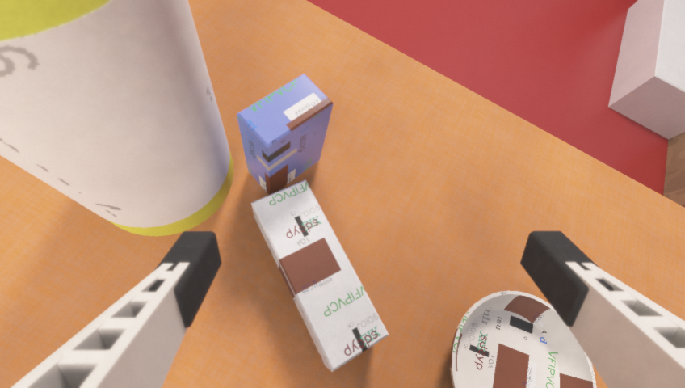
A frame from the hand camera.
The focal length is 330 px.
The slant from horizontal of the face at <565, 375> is 49 degrees.
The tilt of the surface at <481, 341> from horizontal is 0 degrees.
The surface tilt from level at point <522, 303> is 59 degrees.
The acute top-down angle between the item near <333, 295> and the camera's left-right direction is 61 degrees.
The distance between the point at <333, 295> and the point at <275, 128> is 7 cm.
